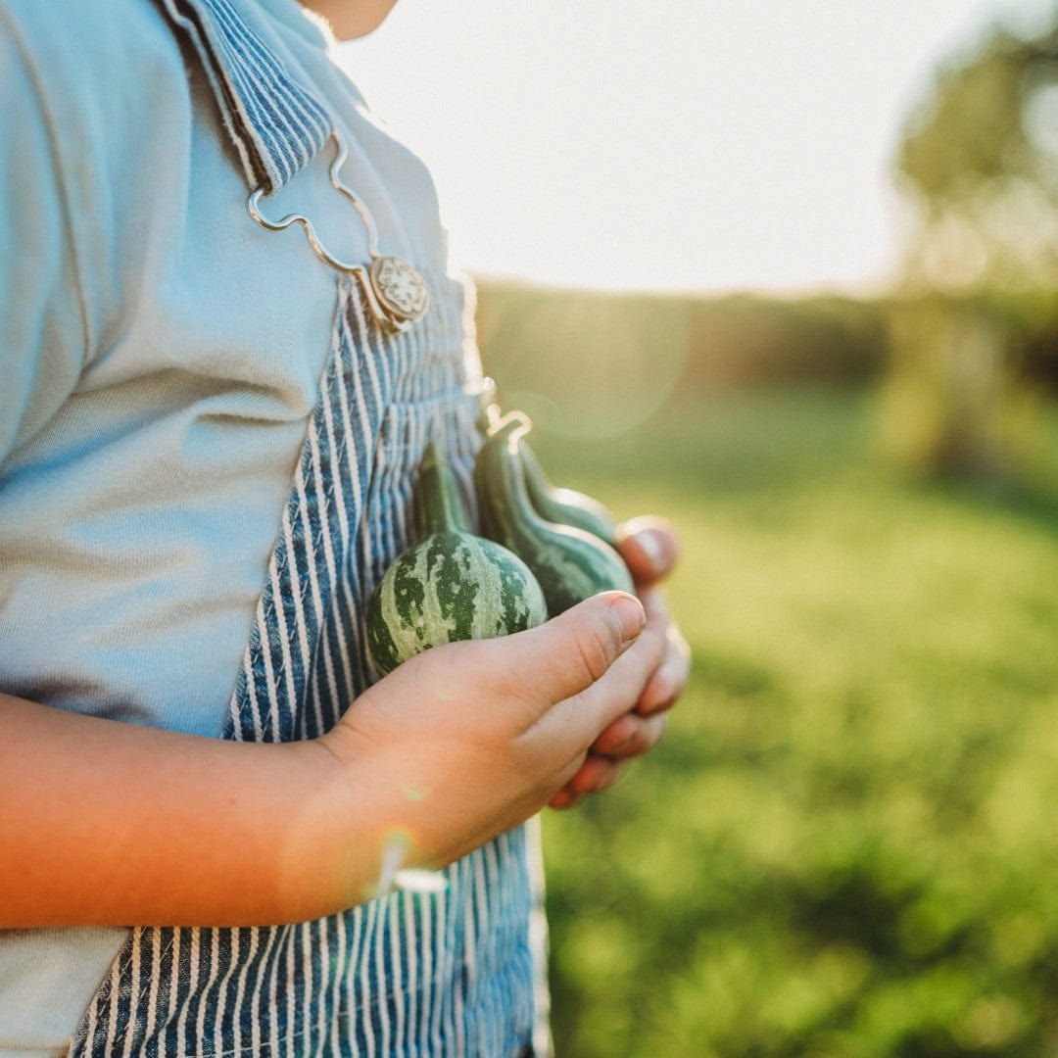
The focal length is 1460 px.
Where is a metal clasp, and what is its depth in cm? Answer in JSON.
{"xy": [380, 272], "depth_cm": 43.1}
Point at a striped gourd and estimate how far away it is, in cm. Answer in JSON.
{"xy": [448, 580], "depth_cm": 46.2}
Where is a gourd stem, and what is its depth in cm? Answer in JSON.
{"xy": [437, 497], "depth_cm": 47.5}
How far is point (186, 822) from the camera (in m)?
0.374
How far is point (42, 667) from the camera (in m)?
0.384
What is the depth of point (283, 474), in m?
0.418
